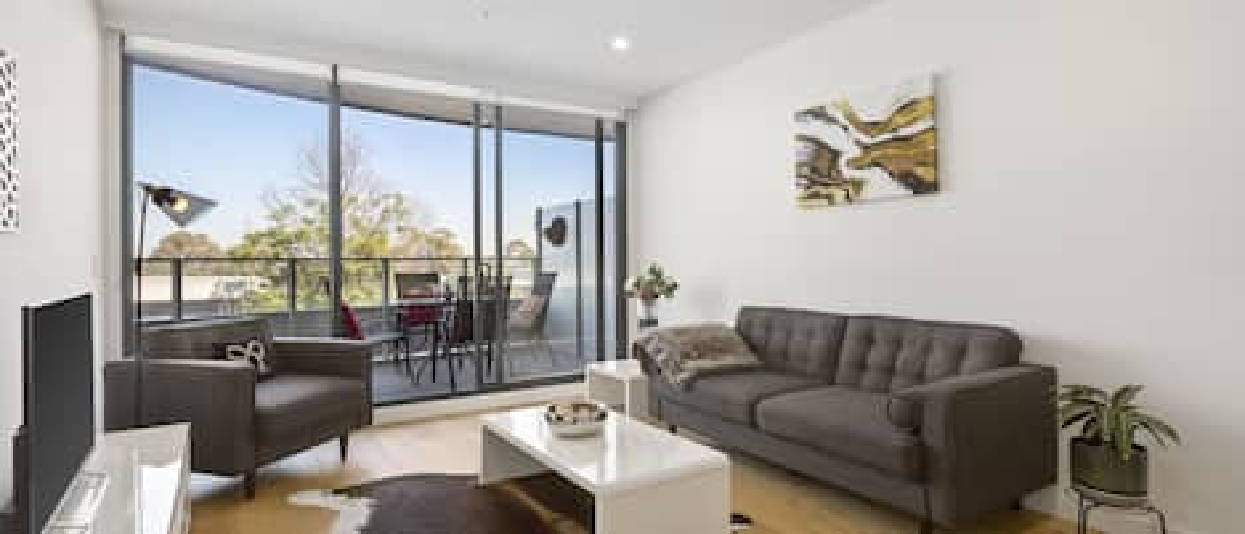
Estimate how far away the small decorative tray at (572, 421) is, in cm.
243.0
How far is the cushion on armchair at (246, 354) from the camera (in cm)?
326.4
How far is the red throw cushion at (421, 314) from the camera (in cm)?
476.2
